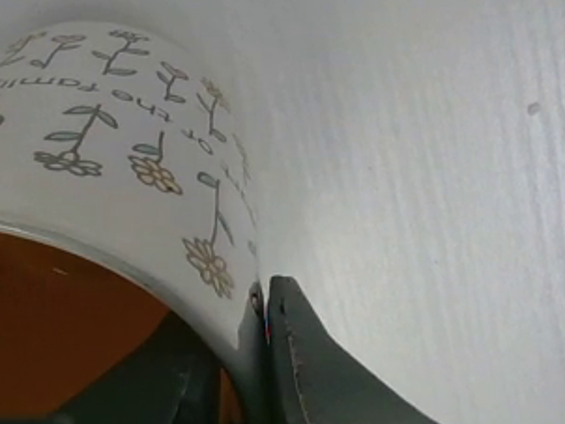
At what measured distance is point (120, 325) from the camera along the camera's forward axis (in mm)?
172

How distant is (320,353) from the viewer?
0.333 ft

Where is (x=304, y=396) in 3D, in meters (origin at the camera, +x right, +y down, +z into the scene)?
(0.002, 0.022, 0.086)

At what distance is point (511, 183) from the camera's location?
0.23 meters

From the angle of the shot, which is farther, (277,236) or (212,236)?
(277,236)

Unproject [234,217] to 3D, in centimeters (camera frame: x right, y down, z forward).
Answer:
(-0.9, 0.1, 13.7)

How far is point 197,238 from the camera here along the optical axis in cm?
11.6

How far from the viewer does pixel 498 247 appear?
0.23 meters

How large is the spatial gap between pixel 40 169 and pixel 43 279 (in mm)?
80

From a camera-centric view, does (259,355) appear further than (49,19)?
No

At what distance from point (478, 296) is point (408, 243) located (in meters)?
0.03

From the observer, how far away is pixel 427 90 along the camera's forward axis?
21.8cm

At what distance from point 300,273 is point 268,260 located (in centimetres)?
1.1

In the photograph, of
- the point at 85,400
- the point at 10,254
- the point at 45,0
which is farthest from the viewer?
the point at 45,0

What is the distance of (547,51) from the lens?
21.6 cm

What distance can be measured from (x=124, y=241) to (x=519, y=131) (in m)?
0.15

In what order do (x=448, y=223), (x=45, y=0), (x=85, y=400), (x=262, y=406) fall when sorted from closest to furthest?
(x=85, y=400) < (x=262, y=406) < (x=45, y=0) < (x=448, y=223)

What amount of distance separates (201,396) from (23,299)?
0.10 metres

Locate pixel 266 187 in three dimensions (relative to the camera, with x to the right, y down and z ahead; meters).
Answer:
(-0.005, -0.008, 0.226)

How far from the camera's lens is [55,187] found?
10.6cm

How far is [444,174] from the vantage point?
0.23 m

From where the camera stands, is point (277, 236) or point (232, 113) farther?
point (277, 236)

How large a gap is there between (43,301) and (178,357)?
3.52 inches
